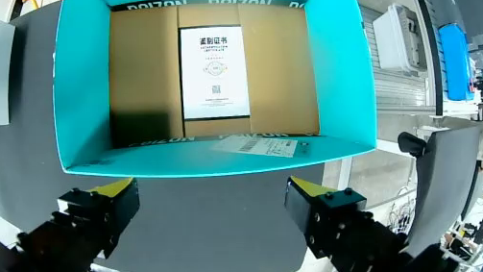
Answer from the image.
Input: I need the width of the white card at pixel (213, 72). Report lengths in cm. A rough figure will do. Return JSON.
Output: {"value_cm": 12}
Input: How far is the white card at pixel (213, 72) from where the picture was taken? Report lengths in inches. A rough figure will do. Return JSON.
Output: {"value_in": 14}
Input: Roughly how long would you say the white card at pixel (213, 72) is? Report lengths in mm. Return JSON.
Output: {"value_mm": 166}
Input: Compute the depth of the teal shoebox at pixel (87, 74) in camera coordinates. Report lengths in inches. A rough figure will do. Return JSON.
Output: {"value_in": 11}
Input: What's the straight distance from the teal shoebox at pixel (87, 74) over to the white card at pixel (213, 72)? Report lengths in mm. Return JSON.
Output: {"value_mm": 212}
